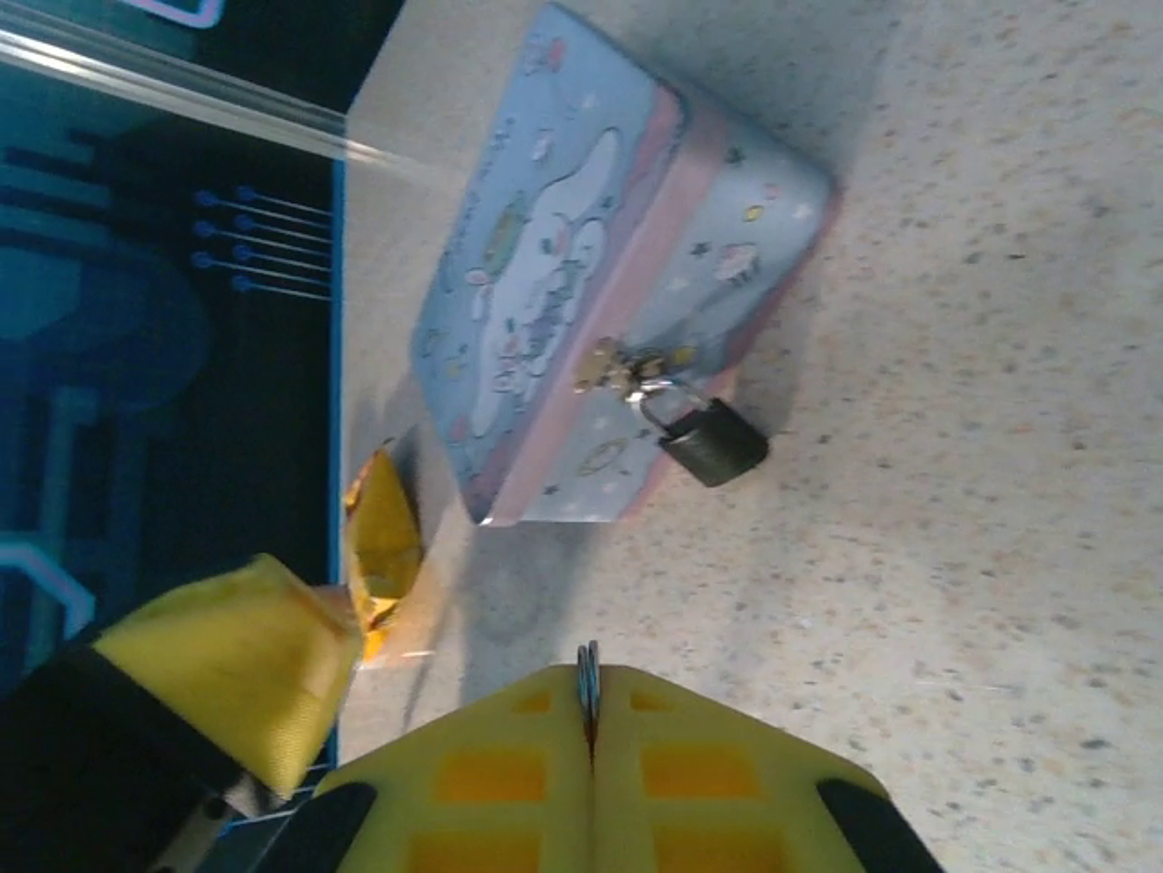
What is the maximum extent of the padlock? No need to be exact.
Approximately 5 cm.
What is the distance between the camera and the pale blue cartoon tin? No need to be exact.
Looks like 22 cm.
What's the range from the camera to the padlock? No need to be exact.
The padlock sits about 25 cm away.
